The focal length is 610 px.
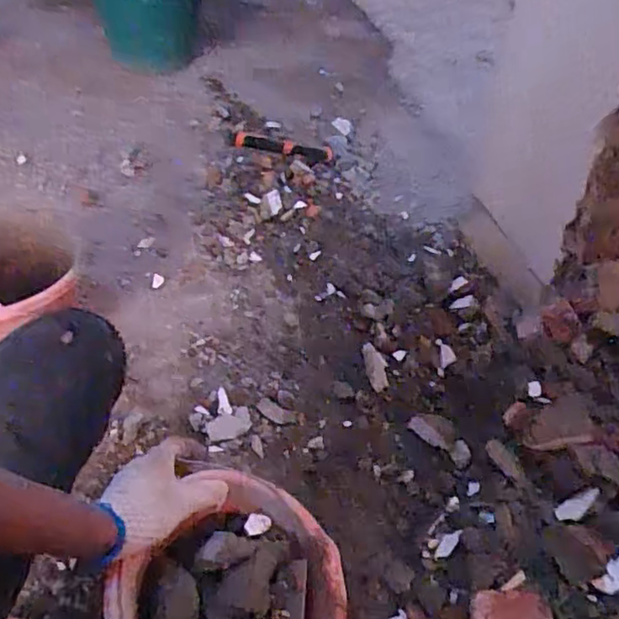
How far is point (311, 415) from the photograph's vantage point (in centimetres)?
93.5

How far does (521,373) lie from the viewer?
0.870m

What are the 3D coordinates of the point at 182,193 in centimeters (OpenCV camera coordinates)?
(-24.9, -22.9, 121.7)

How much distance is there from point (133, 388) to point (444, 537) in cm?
49.0

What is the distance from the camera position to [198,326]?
1014mm

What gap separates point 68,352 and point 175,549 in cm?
23.2

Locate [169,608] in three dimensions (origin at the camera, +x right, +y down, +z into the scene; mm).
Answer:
(-140, 300, 622)

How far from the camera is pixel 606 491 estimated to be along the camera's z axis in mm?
725

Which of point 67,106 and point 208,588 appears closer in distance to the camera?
point 208,588

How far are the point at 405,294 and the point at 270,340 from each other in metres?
0.240

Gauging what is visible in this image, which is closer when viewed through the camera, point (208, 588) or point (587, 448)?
point (208, 588)

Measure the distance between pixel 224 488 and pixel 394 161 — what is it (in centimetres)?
87.0

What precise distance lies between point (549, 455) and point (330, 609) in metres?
0.334

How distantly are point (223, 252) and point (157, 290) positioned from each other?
0.465 ft

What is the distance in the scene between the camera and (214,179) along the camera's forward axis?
1.240 metres

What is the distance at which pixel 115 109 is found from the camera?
4.520 feet

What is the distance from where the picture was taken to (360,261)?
1.109 metres

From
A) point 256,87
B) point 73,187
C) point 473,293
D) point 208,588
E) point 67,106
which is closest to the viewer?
point 208,588

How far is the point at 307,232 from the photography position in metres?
1.171

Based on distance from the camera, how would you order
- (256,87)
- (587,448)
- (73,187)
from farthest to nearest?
(256,87)
(73,187)
(587,448)

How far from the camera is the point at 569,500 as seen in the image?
29.20 inches

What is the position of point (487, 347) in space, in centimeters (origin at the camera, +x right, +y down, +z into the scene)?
(27.2, 5.8, 93.0)

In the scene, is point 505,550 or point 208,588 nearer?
point 208,588
